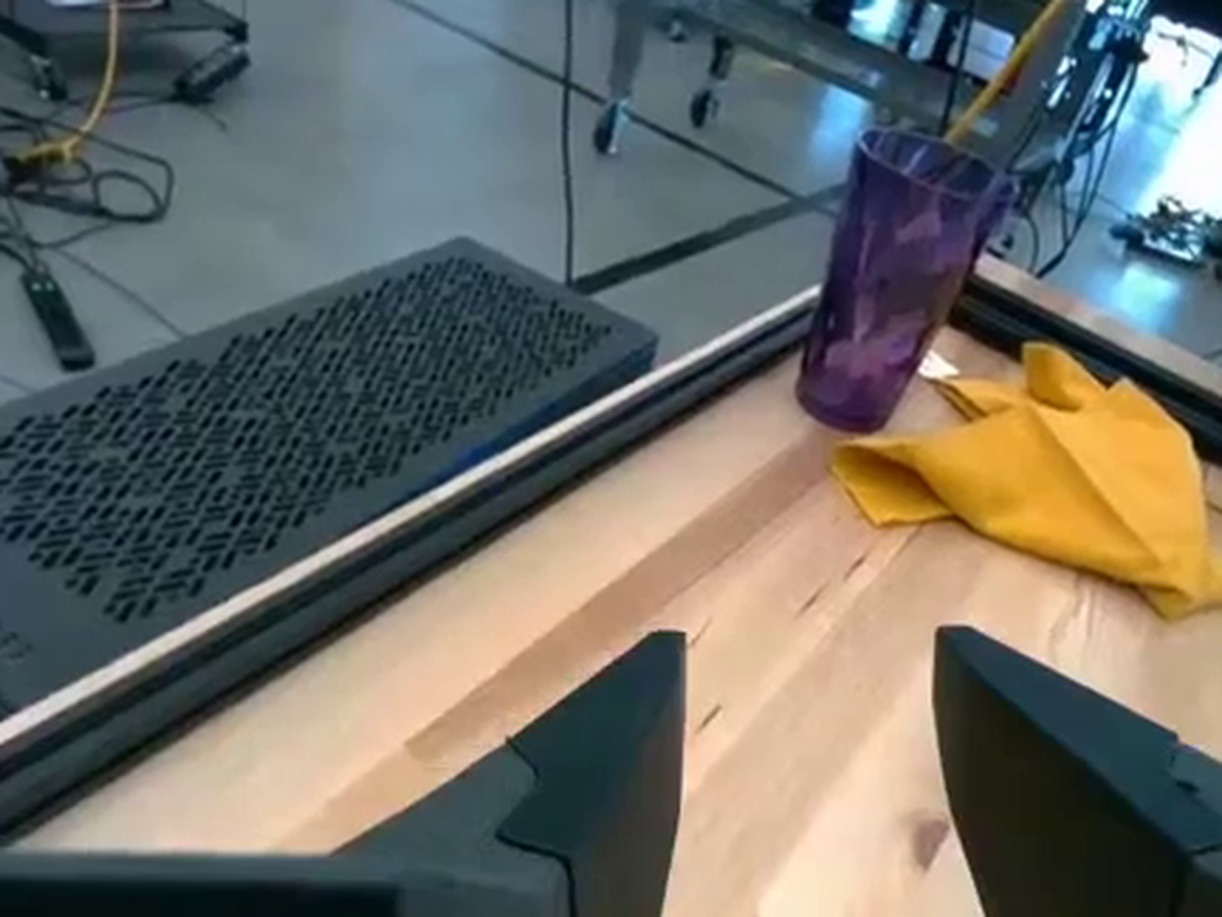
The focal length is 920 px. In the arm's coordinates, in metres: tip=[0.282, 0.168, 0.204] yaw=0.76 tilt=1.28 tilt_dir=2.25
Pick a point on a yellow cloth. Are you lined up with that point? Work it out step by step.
Yellow cloth: pixel (1068, 475)
Where the gripper would land if lowered straight down: below the picture
Offset right in the picture ≈ 0.224 m
Offset up in the picture ≈ 0.352 m
Picture right, in the arm's axes = (cos(yaw), sin(yaw)) = (cos(0.76), sin(0.76)) = (0.725, 0.689)
Picture up, in the arm's axes = (-sin(yaw), cos(yaw)) = (-0.689, 0.725)
Move = offset right × picture right + offset up × picture up = 0.224 × (0.725, 0.689) + 0.352 × (-0.689, 0.725) = (-0.080, 0.410) m
New position = tip + move = (0.282, 0.168) + (-0.080, 0.410) = (0.202, 0.578) m
Distance to move = √((-0.080)² + 0.410²) = 0.418 m
Lined up (within 0.02 m)? 0.418 ≥ 0.02, so no
